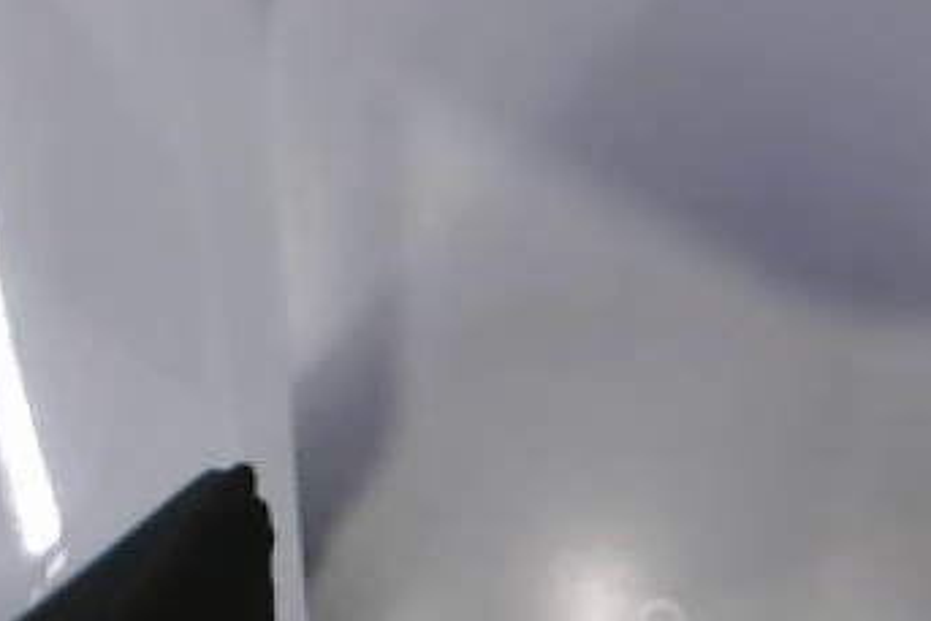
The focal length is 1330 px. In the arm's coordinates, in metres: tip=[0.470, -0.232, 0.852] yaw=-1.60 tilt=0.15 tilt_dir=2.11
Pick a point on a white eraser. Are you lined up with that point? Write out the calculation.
White eraser: pixel (690, 375)
Where the gripper would land: (628, 547)
Error right in the image: about 0.006 m
Error up in the image: about 0.023 m
Image right, in the arm's axes = (cos(yaw), sin(yaw)) = (cos(-1.60), sin(-1.60)) = (-0.029, -1.000)
Image up, in the arm's axes = (-sin(yaw), cos(yaw)) = (1.000, -0.029)
Move = error right * image right + error up * image up = 0.006 * (-0.029, -1.000) + 0.023 * (1.000, -0.029) = (0.023, -0.007) m
Target = tip + move = (0.470, -0.232) + (0.023, -0.007) = (0.493, -0.239) m
Distance to move = sqrt(0.023^2 + (-0.007)^2) = 0.024 m
Lined up (within 0.02 m)? 0.024 >= 0.02, so no
